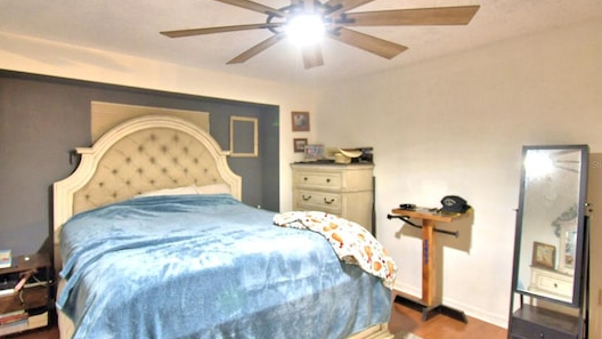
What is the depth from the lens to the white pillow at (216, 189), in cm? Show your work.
Edges: (197, 188), (230, 188)
True span across the line of sight: about 35.7 cm
Apparent span = 230 - 197 = 33 px
Focal length: about 340 px
Depth = focal length * true span / apparent span = 340 * 35.7 / 33 = 367.8 cm
